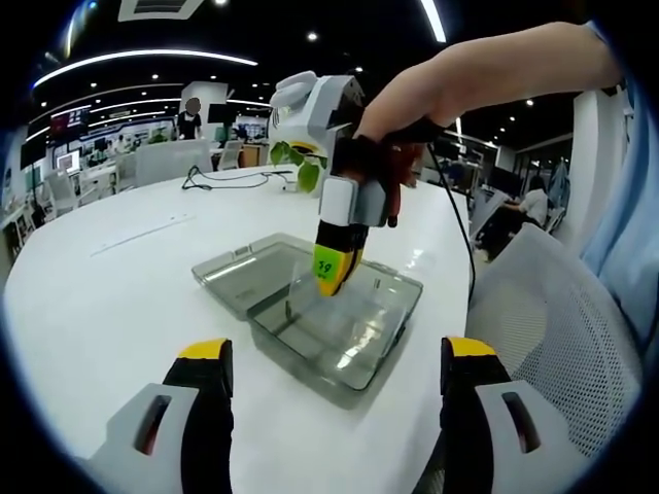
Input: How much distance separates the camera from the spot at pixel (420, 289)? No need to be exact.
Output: Maybe 23 centimetres.
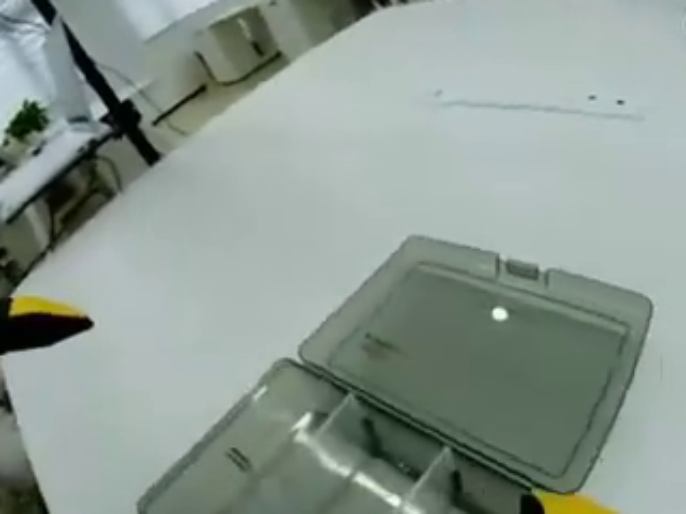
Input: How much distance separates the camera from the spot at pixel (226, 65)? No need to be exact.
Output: Maybe 439 centimetres.
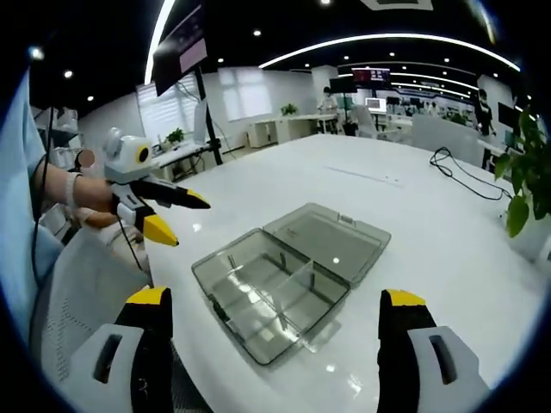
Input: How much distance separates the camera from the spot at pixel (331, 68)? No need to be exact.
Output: Maybe 426 centimetres.
